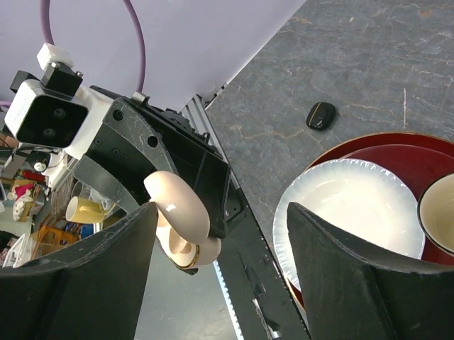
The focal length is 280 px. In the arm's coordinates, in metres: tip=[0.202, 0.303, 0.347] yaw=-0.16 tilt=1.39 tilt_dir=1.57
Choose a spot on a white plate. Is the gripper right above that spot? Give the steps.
White plate: pixel (353, 194)
Spot straight below the gripper: (377, 267)
Error right in the picture ≈ -0.005 m
Error up in the picture ≈ 0.102 m
Picture right, in the arm's axes = (cos(yaw), sin(yaw)) = (cos(-0.16), sin(-0.16)) = (0.987, -0.159)
Picture up, in the arm's axes = (-sin(yaw), cos(yaw)) = (0.159, 0.987)
Move = error right × picture right + error up × picture up = -0.005 × (0.987, -0.159) + 0.102 × (0.159, 0.987) = (0.011, 0.101) m
New position = tip + move = (0.202, 0.303) + (0.011, 0.101) = (0.213, 0.404) m
Distance to move = √(0.011² + 0.101²) = 0.102 m
Lined up (within 0.02 m)? 0.102 ≥ 0.02, so no
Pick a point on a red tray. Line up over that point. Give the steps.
Red tray: pixel (418, 159)
Spot straight below the gripper: (377, 267)
Error right in the picture ≈ 0.087 m
Error up in the picture ≈ 0.136 m
Picture right, in the arm's axes = (cos(yaw), sin(yaw)) = (cos(-0.16), sin(-0.16)) = (0.987, -0.159)
Picture up, in the arm's axes = (-sin(yaw), cos(yaw)) = (0.159, 0.987)
Move = error right × picture right + error up × picture up = 0.087 × (0.987, -0.159) + 0.136 × (0.159, 0.987) = (0.107, 0.120) m
New position = tip + move = (0.202, 0.303) + (0.107, 0.120) = (0.309, 0.423) m
Distance to move = √(0.107² + 0.120²) = 0.161 m
Lined up before moving (within 0.02 m)? 0.161 ≥ 0.02, so no
